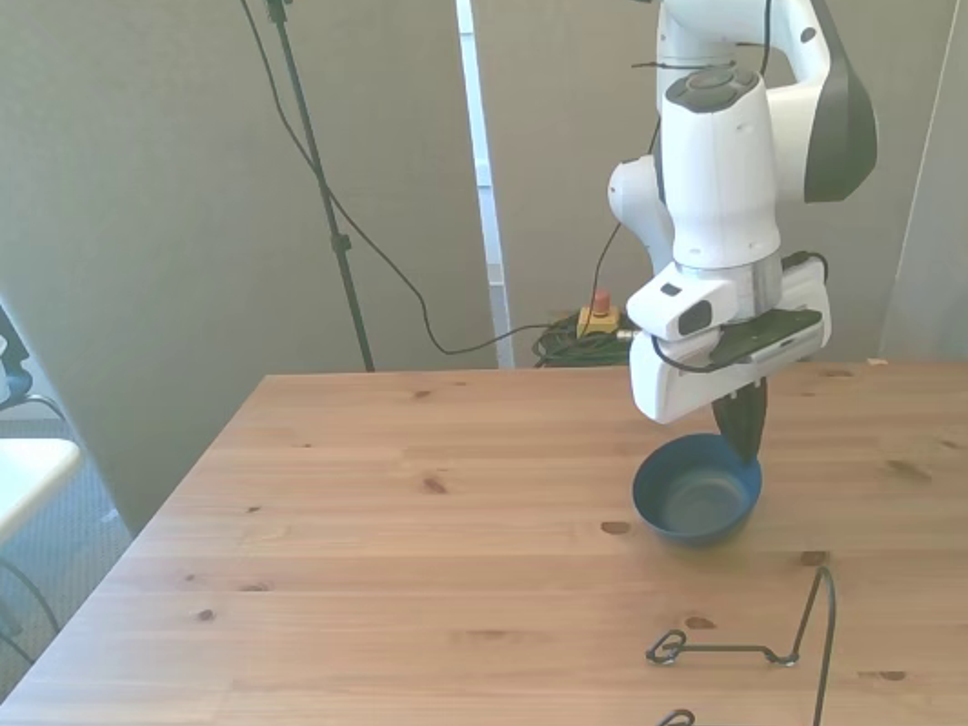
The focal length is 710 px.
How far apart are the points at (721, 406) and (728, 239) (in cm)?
16.7
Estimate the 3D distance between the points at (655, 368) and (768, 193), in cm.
15.5
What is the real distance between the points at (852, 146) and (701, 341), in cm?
19.1
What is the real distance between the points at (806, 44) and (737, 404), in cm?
31.6
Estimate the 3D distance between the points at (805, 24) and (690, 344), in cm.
30.7
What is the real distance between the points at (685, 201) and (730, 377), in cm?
16.3
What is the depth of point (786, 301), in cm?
61.5
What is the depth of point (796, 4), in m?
0.632
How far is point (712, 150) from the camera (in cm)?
50.3
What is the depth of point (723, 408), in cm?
64.9
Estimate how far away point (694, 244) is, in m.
0.552
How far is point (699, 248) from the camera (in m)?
0.550
